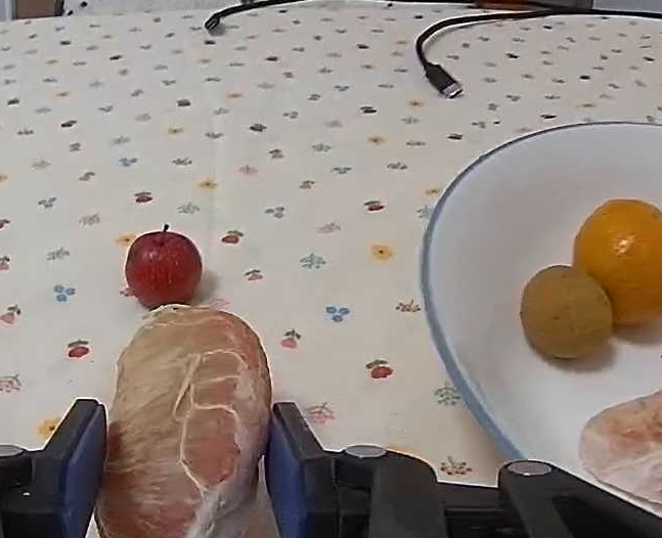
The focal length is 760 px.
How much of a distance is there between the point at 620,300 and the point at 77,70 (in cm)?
31.3

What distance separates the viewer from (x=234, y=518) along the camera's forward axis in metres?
0.124

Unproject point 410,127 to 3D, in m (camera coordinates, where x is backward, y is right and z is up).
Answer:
(-0.351, 0.038, 0.065)

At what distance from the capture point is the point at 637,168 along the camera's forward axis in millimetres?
266

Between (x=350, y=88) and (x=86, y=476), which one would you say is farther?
(x=350, y=88)

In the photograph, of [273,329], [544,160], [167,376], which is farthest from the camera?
[544,160]

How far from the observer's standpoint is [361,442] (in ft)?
0.653

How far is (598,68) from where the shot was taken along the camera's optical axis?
16.82 inches

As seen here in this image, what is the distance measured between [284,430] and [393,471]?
0.032 m

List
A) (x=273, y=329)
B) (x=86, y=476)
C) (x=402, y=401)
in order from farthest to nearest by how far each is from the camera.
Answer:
(x=273, y=329) → (x=402, y=401) → (x=86, y=476)

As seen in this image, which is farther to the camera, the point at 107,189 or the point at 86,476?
the point at 107,189

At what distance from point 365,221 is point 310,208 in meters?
0.022

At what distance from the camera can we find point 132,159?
12.45 inches

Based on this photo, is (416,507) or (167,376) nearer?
(416,507)

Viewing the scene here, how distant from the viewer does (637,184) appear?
26.5 cm

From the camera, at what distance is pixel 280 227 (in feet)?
0.913

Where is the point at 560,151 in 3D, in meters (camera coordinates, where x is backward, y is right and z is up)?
(-0.258, 0.081, 0.040)

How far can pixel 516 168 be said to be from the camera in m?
0.247

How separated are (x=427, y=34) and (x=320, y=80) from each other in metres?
0.088

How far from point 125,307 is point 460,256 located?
0.347ft

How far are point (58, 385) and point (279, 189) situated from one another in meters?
0.125

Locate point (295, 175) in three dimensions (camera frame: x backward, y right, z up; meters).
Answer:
(-0.309, -0.014, 0.038)

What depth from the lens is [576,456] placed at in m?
0.189
